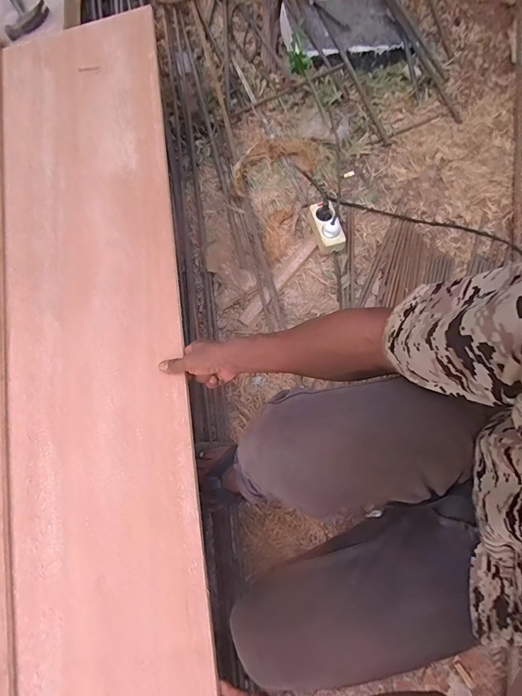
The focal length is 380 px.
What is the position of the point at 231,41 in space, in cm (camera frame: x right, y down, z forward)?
(-8.7, -90.8, 111.6)

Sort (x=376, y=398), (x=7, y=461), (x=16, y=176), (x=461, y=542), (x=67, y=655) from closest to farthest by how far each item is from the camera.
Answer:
(x=376, y=398) → (x=461, y=542) → (x=67, y=655) → (x=7, y=461) → (x=16, y=176)

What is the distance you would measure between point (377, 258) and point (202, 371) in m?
0.535

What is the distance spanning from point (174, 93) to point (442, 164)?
28.70 inches

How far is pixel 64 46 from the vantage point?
2.856ft

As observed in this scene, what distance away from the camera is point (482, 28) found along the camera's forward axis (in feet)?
3.819

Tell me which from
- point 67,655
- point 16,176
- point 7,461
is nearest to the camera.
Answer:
point 67,655

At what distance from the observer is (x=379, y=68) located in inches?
43.19

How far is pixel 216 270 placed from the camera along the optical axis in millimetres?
855

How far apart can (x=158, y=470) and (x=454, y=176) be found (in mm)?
960

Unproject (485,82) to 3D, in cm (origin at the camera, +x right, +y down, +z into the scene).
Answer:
(65.8, -77.8, 110.4)

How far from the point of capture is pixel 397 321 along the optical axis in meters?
0.361

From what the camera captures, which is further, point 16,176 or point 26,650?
point 16,176

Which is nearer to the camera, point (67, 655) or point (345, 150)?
point (67, 655)

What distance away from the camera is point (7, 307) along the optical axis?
0.695m

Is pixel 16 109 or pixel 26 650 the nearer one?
pixel 26 650

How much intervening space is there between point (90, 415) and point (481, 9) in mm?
1641

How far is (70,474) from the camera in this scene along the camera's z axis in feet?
1.924

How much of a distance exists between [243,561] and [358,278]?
2.063ft

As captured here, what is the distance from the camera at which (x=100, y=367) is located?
2.058ft

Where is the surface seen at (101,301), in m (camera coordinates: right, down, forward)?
(-0.282, -0.082, 0.666)

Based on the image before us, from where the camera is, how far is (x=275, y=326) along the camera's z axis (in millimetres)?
818

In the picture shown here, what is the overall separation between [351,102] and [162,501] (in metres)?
1.087
